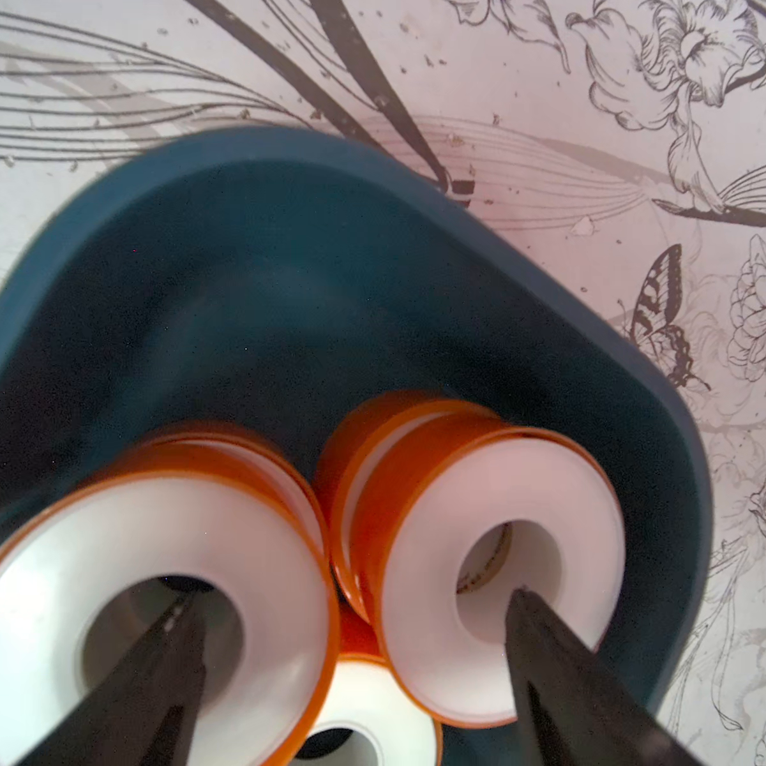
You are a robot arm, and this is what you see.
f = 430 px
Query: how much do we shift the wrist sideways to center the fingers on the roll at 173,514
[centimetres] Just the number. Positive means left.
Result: 3.7
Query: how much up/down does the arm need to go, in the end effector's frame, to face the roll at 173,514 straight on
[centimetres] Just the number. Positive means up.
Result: 2.7
